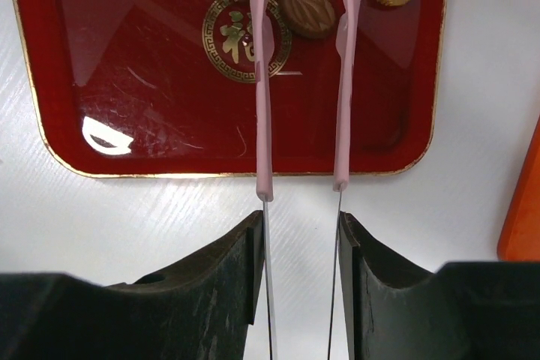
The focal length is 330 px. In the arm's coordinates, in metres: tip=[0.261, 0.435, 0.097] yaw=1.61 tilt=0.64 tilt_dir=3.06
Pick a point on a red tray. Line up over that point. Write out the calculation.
Red tray: at (144, 97)
Spot straight below the gripper: (296, 176)
Gap right in the picture ≈ -0.097 m
Gap up in the picture ≈ 0.055 m
Picture right, in the arm's axes = (cos(yaw), sin(yaw)) = (cos(1.61), sin(1.61)) = (-0.039, 0.999)
Picture up, in the arm's axes = (-sin(yaw), cos(yaw)) = (-0.999, -0.039)
Move = gap right · picture right + gap up · picture up = -0.097 · (-0.039, 0.999) + 0.055 · (-0.999, -0.039) = (-0.051, -0.099) m
New position = tip + move = (0.261, 0.435) + (-0.051, -0.099) = (0.210, 0.336) m
Length of the move = √((-0.051)² + (-0.099)²) = 0.111 m
Lined up before the move (within 0.02 m)? 0.111 ≥ 0.02, so no
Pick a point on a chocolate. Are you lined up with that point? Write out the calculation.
Chocolate: at (307, 14)
Spot straight below the gripper: (296, 176)
Gap right in the picture ≈ 0.007 m
Gap up in the picture ≈ 0.103 m
Picture right, in the arm's axes = (cos(yaw), sin(yaw)) = (cos(1.61), sin(1.61)) = (-0.039, 0.999)
Picture up, in the arm's axes = (-sin(yaw), cos(yaw)) = (-0.999, -0.039)
Move = gap right · picture right + gap up · picture up = 0.007 · (-0.039, 0.999) + 0.103 · (-0.999, -0.039) = (-0.103, 0.003) m
New position = tip + move = (0.261, 0.435) + (-0.103, 0.003) = (0.158, 0.438) m
Length of the move = √((-0.103)² + 0.003²) = 0.103 m
Lined up (within 0.02 m)? 0.103 ≥ 0.02, so no
